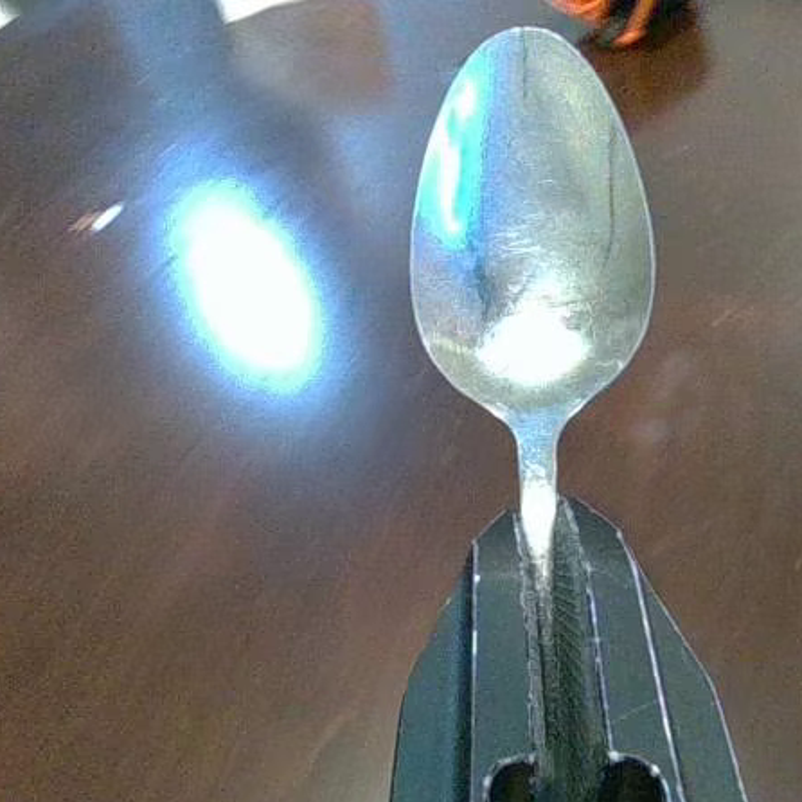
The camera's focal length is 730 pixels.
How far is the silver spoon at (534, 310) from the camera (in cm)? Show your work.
Real span ≈ 3.9 cm
Opposite edges: (414, 310), (650, 310)
Span in the image = 650 - 414 = 236 px
Depth = focal length * real span / span in the image = 730 * 3.9 / 236 = 12.1 cm
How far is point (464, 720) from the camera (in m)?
0.070
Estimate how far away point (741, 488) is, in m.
0.185
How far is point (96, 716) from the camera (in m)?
0.168
